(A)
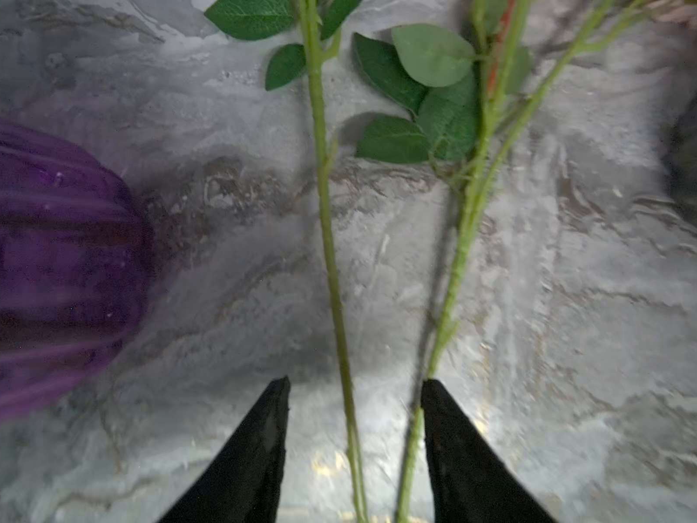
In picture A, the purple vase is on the left.
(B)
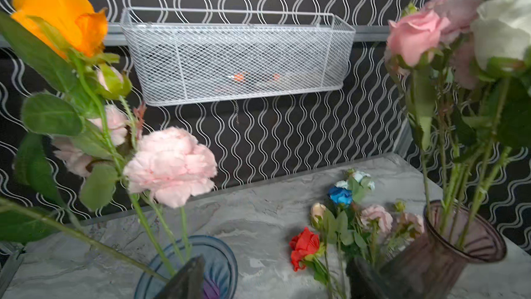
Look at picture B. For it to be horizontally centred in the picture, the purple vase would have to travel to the left.
